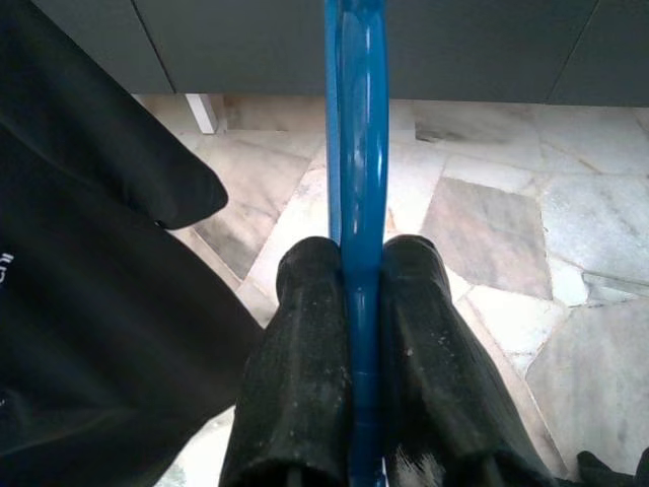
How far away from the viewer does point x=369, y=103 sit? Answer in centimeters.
7.4cm

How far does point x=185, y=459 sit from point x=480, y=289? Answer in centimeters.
61.4cm

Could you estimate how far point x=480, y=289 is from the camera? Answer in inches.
31.2in

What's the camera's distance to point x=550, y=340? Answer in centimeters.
74.0cm

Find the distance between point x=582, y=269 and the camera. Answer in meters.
0.802m

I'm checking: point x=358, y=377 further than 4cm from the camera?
yes

